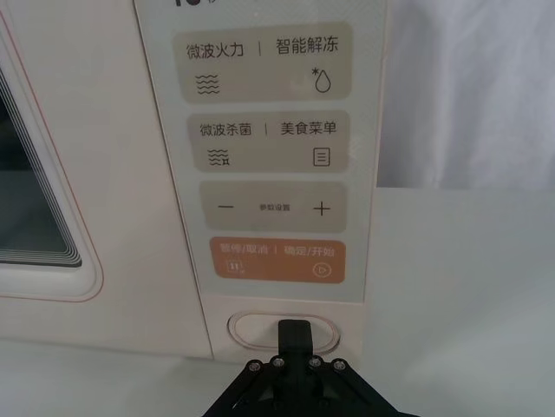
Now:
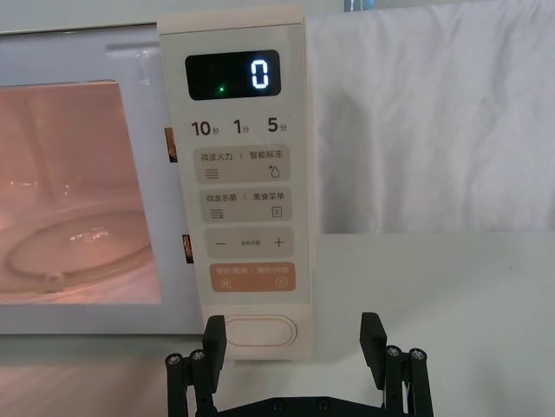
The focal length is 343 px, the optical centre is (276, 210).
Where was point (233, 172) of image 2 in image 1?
[246, 81]
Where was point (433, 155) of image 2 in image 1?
[523, 88]
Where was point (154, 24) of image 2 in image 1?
out of view
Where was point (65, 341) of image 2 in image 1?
hidden
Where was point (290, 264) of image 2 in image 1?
[337, 244]
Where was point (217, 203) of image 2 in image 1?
[218, 139]
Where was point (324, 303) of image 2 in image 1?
[373, 282]
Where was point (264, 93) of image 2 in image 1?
out of view
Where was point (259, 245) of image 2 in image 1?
[289, 211]
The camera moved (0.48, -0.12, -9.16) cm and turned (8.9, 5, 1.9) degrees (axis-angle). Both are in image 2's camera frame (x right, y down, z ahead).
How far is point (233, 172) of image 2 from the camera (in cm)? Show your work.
Match in image 1: (246, 81)
Lens distortion: small
Without the rotation = (246, 81) rotated by (-8.9, -5, -1.9) degrees = (214, 139)
Parallax in y = 139 - 172 = -33 px
Pixels from centre = 139 - 210 = -71 px
Depth = (focal length · move down - pixels from centre · move ahead) / parallax = (343 · (-0.12) - (-71) · (-9.16)) / (-33) = (-41.16 - 650.36) / (-33) = -691.52 / (-33) = 21.0 cm
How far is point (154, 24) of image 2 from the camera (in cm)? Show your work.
Match in image 1: out of view, so can't triangulate
Depth by eye ≈ 18.6 cm
